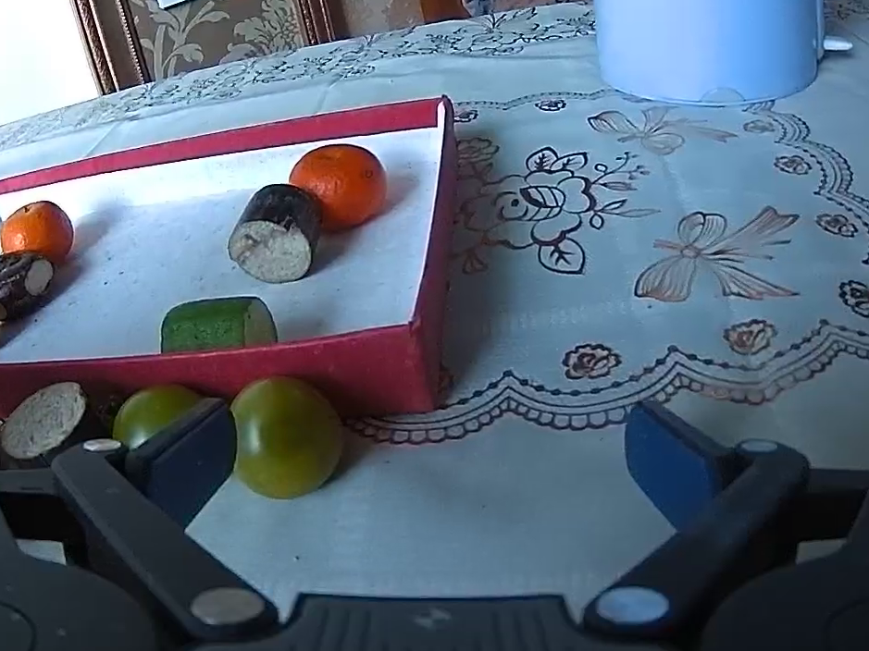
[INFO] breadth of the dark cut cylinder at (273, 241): 3.2 cm
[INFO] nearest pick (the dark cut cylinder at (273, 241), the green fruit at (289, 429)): the green fruit
